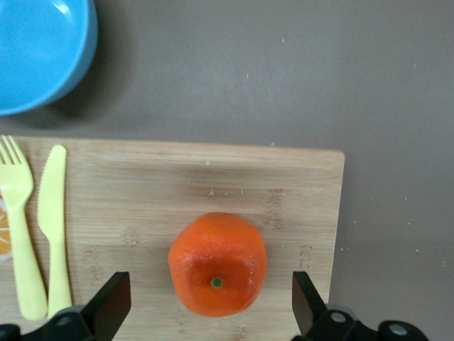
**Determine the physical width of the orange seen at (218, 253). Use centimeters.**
6.9 centimeters

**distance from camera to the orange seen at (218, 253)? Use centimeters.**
18.3 centimeters

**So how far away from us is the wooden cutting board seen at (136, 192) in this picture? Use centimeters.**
22.8 centimeters

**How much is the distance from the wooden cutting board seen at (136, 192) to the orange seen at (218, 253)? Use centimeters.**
9.1 centimeters

